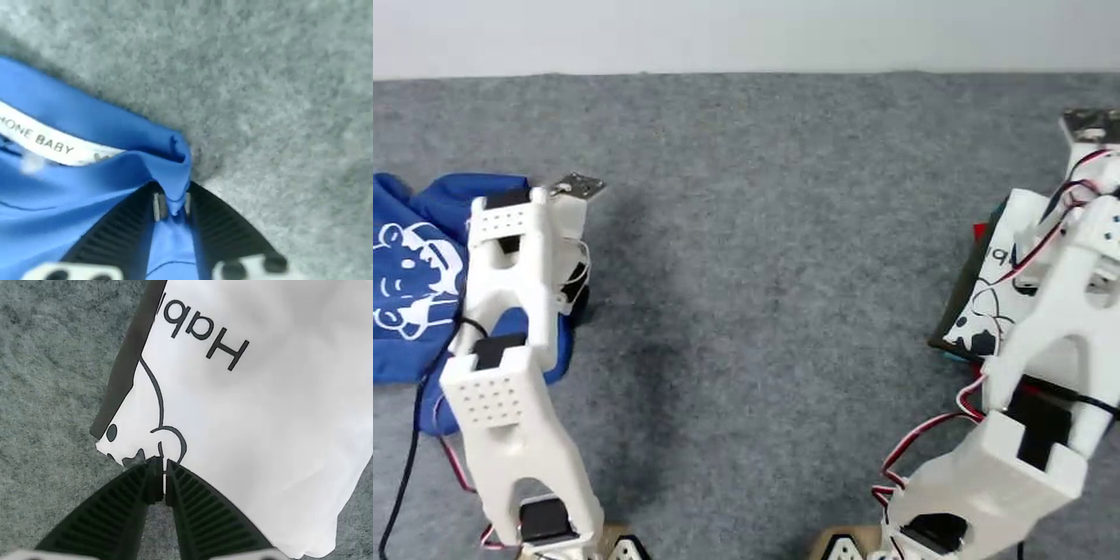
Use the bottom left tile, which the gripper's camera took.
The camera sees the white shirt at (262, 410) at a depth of 6.4 inches.
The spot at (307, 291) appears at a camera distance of 5.9 inches.
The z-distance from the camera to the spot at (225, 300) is 6.1 inches.
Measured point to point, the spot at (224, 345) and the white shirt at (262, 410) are 1.6 inches apart.
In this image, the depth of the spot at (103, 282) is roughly 7.8 inches.
